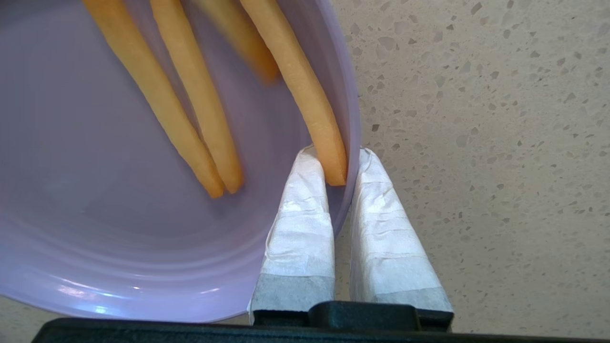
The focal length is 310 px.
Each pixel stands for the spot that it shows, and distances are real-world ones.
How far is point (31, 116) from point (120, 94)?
0.143 ft

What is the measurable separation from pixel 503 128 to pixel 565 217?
0.066 meters

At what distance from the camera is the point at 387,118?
0.126m

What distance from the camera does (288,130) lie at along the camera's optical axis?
0.139m

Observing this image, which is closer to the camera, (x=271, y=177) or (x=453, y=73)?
(x=453, y=73)

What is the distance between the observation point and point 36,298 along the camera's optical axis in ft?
0.505

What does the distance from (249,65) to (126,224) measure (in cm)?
11.2

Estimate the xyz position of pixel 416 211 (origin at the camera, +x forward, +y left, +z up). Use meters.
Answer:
(0.152, -0.054, -0.019)

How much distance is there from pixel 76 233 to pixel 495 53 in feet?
0.711

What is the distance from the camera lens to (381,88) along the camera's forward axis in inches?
4.70

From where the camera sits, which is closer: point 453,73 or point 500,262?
point 453,73

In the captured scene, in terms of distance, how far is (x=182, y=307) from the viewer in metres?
0.164

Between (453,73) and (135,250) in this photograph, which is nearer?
(453,73)

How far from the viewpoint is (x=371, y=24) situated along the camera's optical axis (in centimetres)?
10.7

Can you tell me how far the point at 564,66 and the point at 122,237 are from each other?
22.0cm

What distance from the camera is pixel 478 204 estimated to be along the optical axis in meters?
0.149

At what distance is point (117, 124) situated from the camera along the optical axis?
0.463 feet

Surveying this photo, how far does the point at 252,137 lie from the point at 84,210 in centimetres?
10.2

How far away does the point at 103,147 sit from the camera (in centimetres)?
14.6

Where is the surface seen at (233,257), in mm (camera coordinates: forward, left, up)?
(170, 41, -47)

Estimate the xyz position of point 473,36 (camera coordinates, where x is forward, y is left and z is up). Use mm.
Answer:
(111, -61, 49)
